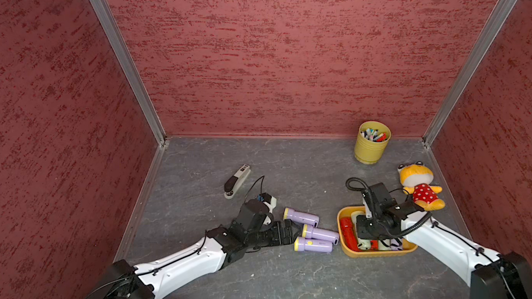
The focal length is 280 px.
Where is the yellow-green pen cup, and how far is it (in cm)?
(372, 138), 105.6 cm
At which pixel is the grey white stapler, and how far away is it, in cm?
(242, 174), 105.9 cm
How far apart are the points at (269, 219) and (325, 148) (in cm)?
60.6
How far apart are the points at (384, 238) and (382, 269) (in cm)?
15.0
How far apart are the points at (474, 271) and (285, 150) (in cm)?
83.6
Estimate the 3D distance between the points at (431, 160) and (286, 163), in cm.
64.7
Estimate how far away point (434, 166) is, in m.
1.206
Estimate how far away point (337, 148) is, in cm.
120.2
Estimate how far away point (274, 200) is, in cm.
80.9
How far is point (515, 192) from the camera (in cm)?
81.2
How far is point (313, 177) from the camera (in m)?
1.107
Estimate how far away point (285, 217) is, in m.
0.949
